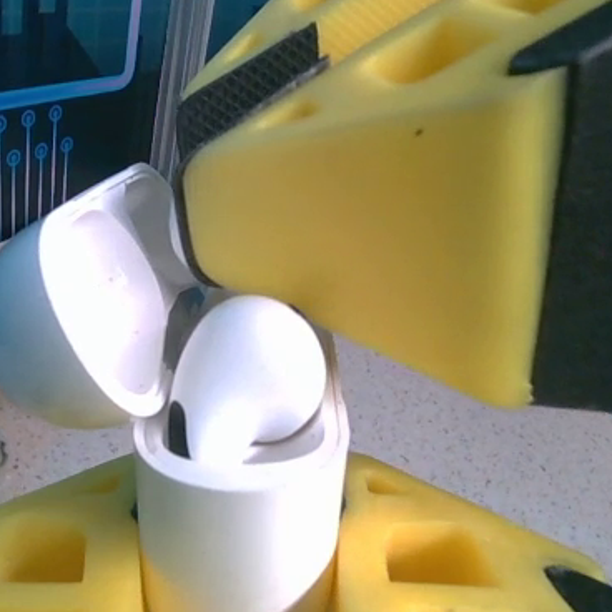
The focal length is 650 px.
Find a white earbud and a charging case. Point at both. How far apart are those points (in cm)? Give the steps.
White earbud: at (250, 376), depth ≈ 6.1 cm
Charging case: at (78, 293), depth ≈ 5.7 cm
Gap in the image plane ≈ 1.7 cm
Depth gap = 6.1 − 5.7 = 0.4 cm
Distance = √(gap in the image plane² + depth gap²) = √(1.7² + 0.4²) = 1.7 cm
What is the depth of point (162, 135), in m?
0.841
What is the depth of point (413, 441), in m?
0.520
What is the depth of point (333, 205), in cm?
6.2
